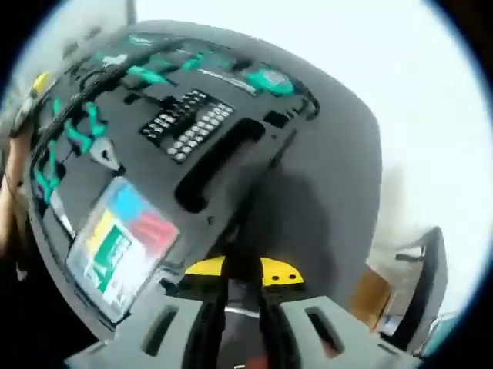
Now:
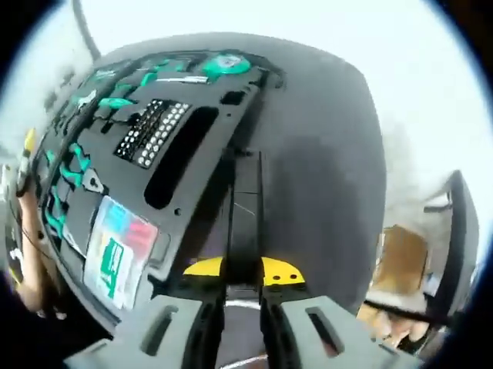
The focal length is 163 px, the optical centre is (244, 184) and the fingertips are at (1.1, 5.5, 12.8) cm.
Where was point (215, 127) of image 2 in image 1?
[260, 144]
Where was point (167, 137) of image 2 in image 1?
[208, 137]
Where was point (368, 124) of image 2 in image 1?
[373, 173]
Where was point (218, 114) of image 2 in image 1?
[264, 132]
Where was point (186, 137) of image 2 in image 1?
[226, 144]
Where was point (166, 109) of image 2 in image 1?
[205, 105]
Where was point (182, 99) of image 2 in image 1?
[227, 101]
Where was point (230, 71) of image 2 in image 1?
[275, 89]
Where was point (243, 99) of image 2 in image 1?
[287, 125]
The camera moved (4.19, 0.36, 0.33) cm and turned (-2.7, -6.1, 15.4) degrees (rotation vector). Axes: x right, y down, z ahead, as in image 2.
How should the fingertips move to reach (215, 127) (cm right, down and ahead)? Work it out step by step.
In image 1: (260, 144)
Lens distortion: small
Without the rotation = (260, 144) rotated by (2.7, 6.1, -15.4) degrees = (265, 130)
Shift in x = 265 - 215 = 50 px
Pixels from centre = 265 - 244 = 21 px
Depth = (focal length * move right - pixels from centre * move ahead) / shift = (163 * 4.19 - 21 * 0.33) / 50 = (682.97 - 6.93) / 50 = 676.04 / 50 = 13.5 cm
Right of the camera: about -2.6 cm
Down from the camera: about -5.0 cm
Offset = (right, down, depth) - fingertips = (-2.6, -5.0, 13.5) - (1.1, 5.5, 12.8) = (-3.7, -10.5, 0.7) cm
Between the fingers? no
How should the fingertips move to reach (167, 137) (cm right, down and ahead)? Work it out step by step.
In image 1: (208, 137)
Lens distortion: too large to triangulate
Estimated depth: about 13.6 cm
Right of the camera: about -7.2 cm
Down from the camera: about -4.3 cm
Offset = (right, down, depth) - fingertips = (-7.2, -4.3, 13.6) - (1.1, 5.5, 12.8) = (-8.3, -9.8, 0.8) cm
Between the fingers? no
